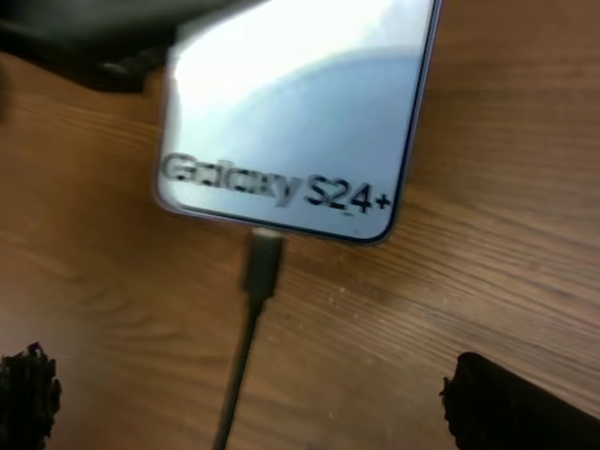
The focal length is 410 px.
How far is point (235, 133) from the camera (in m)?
0.121
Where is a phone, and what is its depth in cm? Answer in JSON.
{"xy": [296, 73], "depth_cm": 11.6}
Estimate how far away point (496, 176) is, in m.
0.256
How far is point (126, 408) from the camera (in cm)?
32.5
